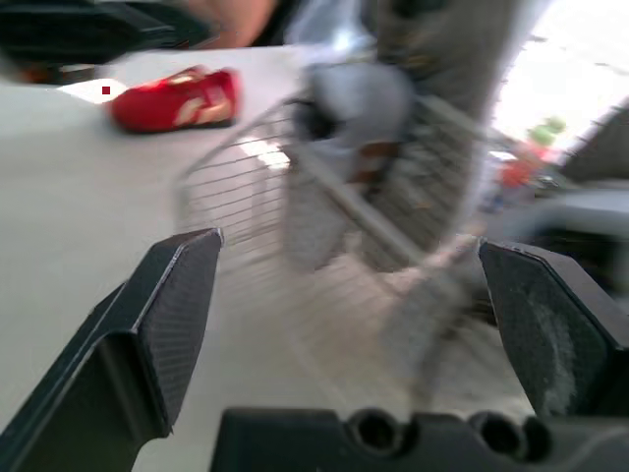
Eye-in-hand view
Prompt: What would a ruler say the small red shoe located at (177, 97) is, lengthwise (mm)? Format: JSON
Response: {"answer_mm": 150}

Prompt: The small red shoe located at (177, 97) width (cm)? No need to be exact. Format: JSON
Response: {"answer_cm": 6}

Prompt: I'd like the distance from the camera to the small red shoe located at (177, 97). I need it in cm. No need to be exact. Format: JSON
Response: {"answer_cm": 43}

